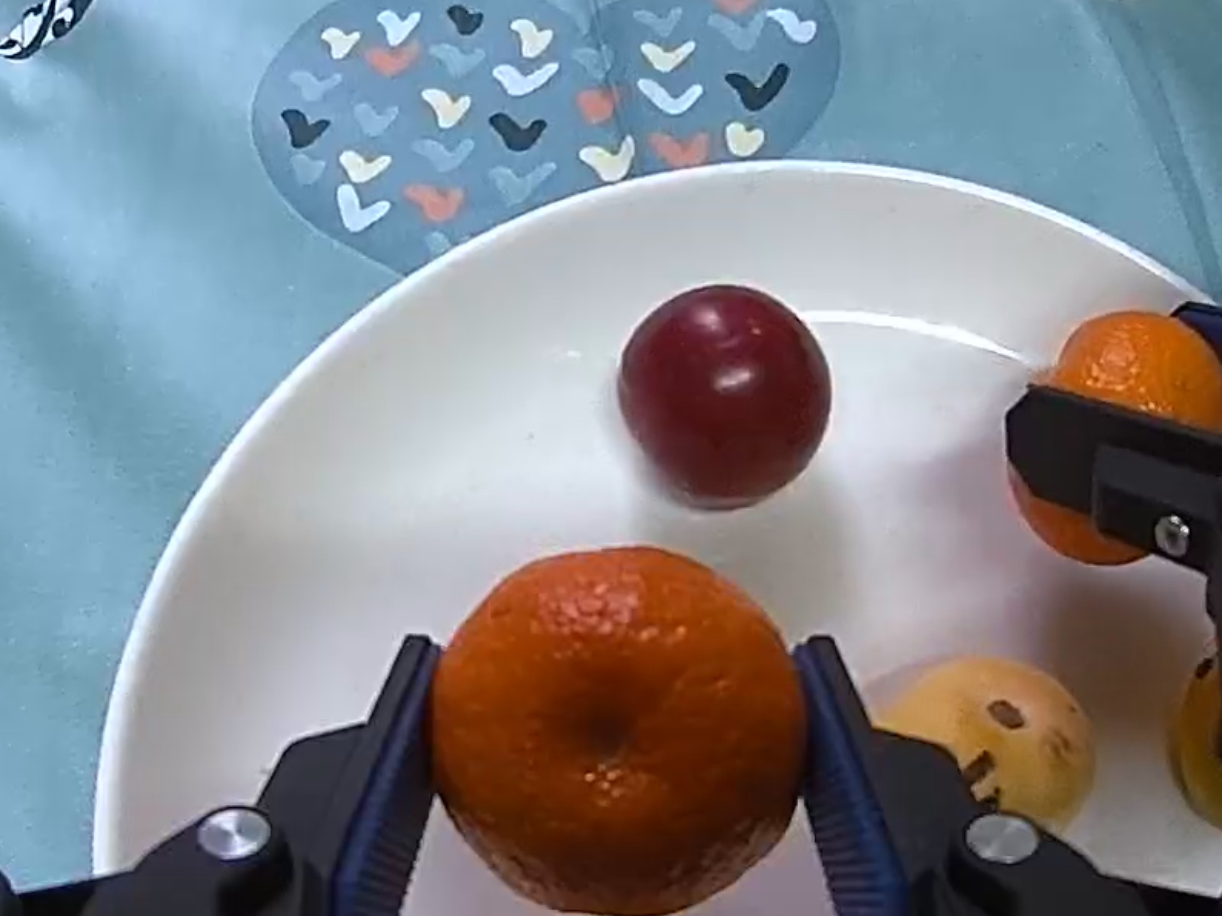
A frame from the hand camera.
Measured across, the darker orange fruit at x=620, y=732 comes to 4 centimetres.
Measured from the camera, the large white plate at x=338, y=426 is 17 centimetres away.
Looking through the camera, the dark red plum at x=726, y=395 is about 16 centimetres away.
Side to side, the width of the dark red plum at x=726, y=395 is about 4 centimetres.
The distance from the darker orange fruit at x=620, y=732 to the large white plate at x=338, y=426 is 9 centimetres.
